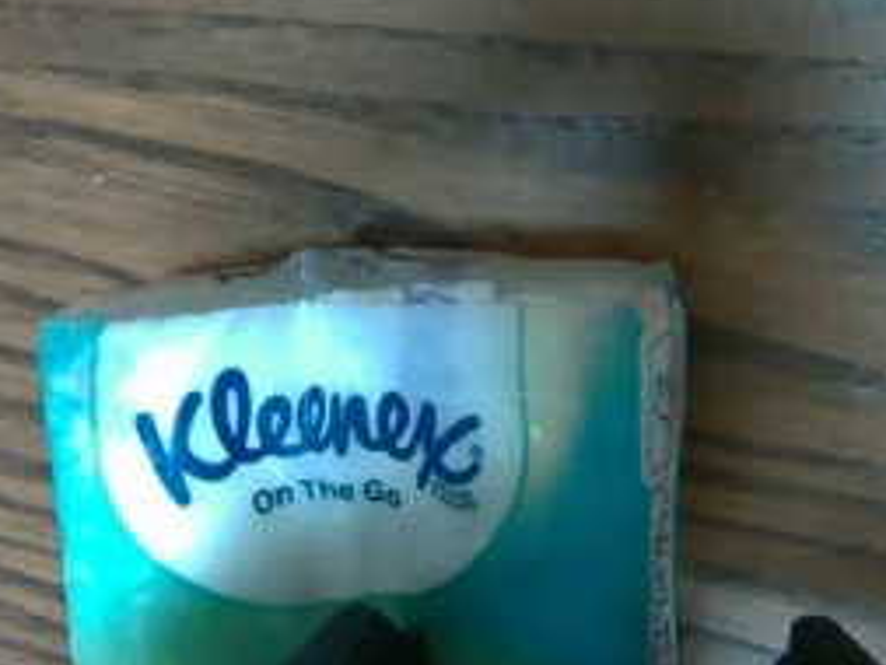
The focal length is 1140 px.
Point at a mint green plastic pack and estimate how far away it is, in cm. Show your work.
Pixel: (362, 425)
Opposite edges: (64, 574), (674, 574)
Apparent span = 674 - 64 = 610 px
True span ≈ 5.1 cm
Depth = focal length · true span / apparent span = 1140 · 5.1 / 610 = 9.5 cm
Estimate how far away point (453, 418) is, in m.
0.088
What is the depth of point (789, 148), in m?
0.107
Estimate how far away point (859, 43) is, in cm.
10.5
